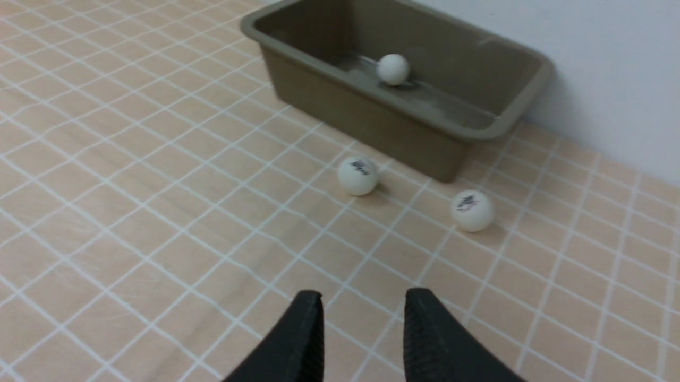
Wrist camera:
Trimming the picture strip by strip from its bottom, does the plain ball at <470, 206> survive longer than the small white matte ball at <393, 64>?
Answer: No.
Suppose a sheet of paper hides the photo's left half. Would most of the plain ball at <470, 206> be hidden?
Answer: No.
